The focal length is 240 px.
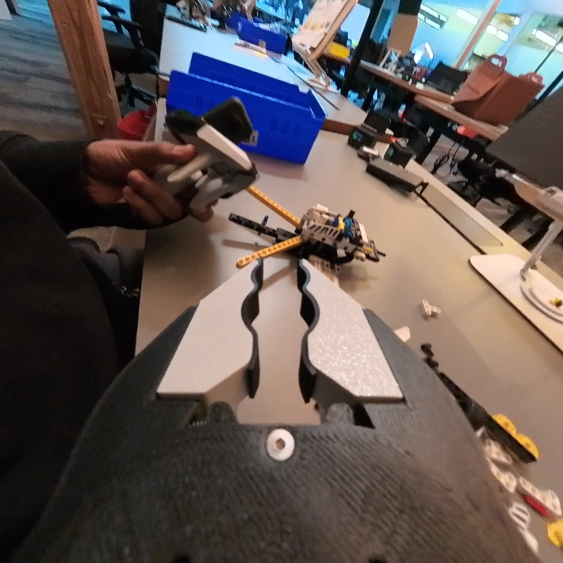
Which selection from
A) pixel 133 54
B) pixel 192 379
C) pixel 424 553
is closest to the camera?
pixel 424 553

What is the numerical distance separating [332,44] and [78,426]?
4927 mm

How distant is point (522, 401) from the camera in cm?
25.9

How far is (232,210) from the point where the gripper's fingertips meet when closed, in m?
0.232

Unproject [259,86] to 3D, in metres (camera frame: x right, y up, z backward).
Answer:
(-0.052, 0.470, -0.569)

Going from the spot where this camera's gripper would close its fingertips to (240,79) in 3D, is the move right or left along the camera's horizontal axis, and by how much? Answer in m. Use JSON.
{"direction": "left", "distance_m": 0.096}

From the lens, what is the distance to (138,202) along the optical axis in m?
0.228

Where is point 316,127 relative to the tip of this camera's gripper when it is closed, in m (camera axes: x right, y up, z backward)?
(0.069, 0.288, -0.310)

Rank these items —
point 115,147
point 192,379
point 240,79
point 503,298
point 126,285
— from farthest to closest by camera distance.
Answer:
1. point 240,79
2. point 503,298
3. point 126,285
4. point 115,147
5. point 192,379

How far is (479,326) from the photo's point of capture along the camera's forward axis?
324 mm

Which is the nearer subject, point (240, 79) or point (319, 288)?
point (319, 288)

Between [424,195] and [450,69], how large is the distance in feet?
9.974

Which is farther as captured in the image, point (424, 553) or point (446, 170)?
point (446, 170)

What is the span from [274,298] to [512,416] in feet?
0.902

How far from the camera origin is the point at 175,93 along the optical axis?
40.9cm

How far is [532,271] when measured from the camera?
457mm

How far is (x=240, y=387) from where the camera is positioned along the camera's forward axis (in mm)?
70

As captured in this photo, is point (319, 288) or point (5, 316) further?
point (5, 316)

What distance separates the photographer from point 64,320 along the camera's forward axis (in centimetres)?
18.2

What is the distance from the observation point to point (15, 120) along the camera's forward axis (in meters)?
1.599

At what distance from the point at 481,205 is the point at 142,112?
3.569m

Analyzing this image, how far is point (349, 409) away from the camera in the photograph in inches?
2.34

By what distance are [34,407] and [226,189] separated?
20.7 cm

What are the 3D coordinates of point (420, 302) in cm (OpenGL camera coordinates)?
(19.1, -2.9, -32.6)

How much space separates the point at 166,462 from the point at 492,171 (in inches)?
85.39

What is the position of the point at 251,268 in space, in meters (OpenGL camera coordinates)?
(-0.015, 0.007, -0.120)

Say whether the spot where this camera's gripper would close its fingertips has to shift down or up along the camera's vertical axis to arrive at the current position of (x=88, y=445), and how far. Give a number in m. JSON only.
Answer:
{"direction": "down", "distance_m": 0.051}
